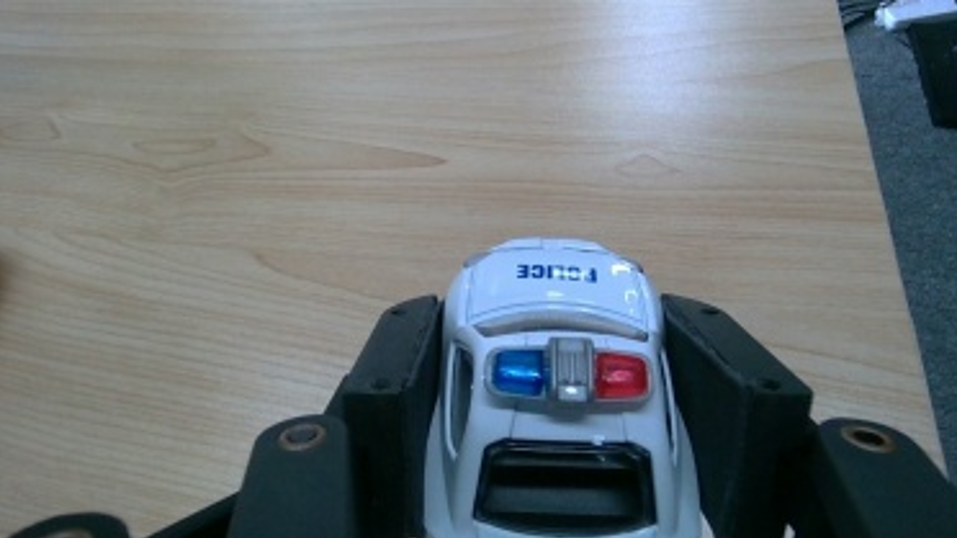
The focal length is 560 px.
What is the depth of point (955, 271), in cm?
89.0
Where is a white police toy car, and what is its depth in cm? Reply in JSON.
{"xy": [564, 492], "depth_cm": 7.4}
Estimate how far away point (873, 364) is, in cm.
15.6
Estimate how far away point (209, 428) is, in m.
0.162
